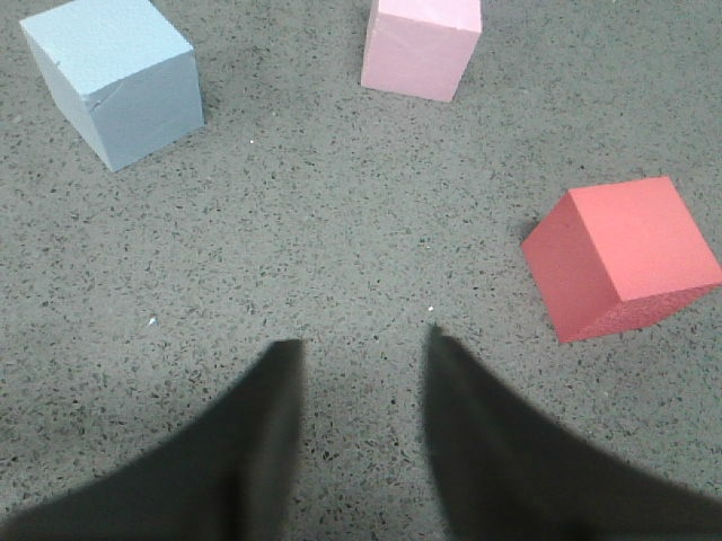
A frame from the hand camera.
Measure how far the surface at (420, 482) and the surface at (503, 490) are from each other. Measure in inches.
7.8 inches

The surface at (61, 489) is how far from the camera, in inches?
9.1 inches

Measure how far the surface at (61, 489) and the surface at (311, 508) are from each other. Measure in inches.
4.1 inches

